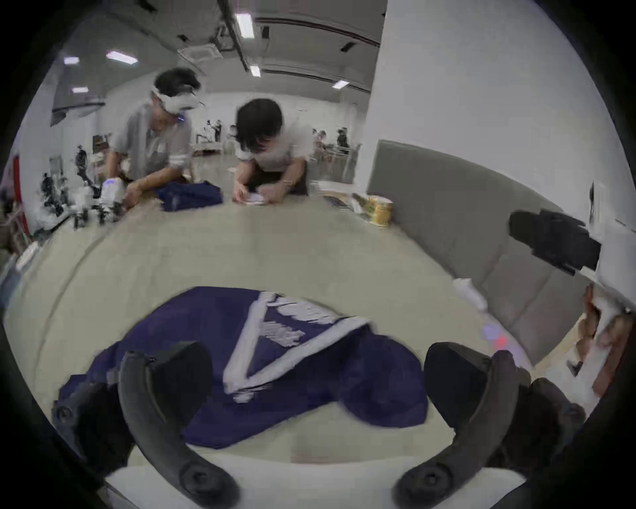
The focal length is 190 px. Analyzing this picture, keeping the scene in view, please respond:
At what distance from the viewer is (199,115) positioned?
5.773 metres

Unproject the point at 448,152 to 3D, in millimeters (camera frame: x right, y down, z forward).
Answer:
(534, -422, 579)

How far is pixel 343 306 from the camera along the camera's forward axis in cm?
37.4

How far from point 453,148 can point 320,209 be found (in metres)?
0.640

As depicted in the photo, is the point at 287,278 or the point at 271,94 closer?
the point at 287,278

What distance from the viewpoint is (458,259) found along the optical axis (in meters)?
0.514

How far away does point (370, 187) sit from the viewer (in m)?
1.019

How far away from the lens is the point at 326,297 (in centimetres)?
38.8

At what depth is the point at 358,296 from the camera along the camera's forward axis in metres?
0.405

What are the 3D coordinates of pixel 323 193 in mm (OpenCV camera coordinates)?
(72, -937, 2775)

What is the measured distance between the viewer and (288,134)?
80.3 centimetres

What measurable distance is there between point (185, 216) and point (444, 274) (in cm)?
93.9

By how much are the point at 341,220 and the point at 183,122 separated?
0.968m

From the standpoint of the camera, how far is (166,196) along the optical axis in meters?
0.576

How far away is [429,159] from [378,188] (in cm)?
36.7

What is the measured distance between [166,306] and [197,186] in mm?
608

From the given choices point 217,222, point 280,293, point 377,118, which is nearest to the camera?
point 280,293

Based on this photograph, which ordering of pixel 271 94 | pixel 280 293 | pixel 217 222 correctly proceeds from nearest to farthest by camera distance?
pixel 280 293 → pixel 217 222 → pixel 271 94

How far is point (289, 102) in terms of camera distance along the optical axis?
652.9 cm

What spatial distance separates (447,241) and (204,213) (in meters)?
0.885

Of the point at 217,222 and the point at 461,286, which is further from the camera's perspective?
the point at 217,222

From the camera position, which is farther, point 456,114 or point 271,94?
point 271,94

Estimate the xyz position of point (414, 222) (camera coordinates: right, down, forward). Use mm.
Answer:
(400, -134, 710)
